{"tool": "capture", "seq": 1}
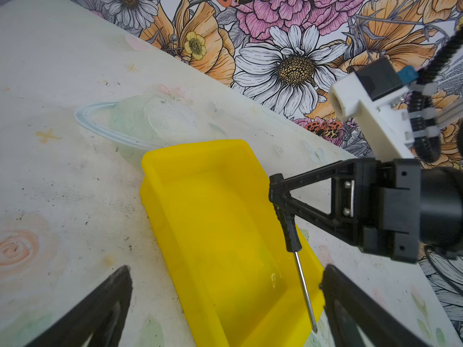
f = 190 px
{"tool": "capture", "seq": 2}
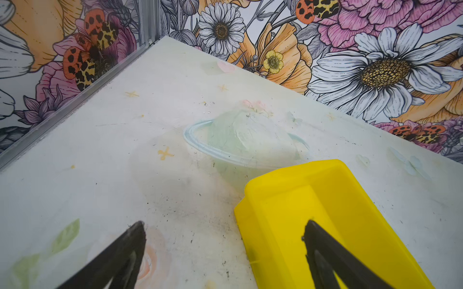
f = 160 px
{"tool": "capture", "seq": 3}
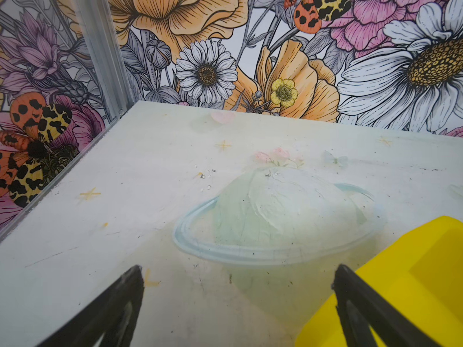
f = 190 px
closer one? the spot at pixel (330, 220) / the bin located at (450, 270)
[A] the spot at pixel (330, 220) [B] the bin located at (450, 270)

[B] the bin located at (450, 270)

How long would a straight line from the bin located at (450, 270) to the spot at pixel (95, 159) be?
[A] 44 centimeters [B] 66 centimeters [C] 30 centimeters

[A] 44 centimeters

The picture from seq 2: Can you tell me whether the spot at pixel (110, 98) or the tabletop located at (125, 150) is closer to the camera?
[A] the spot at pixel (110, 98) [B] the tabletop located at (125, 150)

[B] the tabletop located at (125, 150)

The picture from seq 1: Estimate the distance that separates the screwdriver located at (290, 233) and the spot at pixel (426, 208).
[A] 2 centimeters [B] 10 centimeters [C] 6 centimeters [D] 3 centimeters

[B] 10 centimeters

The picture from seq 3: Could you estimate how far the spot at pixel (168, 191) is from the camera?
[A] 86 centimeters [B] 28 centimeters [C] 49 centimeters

[B] 28 centimeters

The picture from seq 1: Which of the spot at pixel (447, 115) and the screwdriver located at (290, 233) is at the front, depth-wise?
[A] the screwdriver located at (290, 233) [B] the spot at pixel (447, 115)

[A] the screwdriver located at (290, 233)

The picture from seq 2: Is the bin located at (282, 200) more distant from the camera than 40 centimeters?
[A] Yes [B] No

[B] No

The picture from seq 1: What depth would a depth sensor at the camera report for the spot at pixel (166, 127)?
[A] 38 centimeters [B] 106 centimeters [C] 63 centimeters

[A] 38 centimeters

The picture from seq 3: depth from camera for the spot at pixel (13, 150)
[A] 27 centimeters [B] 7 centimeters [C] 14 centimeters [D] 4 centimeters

[A] 27 centimeters

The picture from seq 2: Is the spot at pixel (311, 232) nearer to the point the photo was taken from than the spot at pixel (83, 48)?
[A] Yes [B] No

[A] Yes

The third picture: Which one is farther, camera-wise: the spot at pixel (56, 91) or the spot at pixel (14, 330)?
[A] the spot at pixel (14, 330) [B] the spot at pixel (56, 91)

[B] the spot at pixel (56, 91)

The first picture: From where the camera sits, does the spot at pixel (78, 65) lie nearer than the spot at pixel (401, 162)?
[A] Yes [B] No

[B] No

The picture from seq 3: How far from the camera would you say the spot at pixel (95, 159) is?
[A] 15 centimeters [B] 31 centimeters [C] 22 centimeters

[B] 31 centimeters

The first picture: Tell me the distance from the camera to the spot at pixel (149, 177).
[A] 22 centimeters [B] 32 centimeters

[A] 22 centimeters

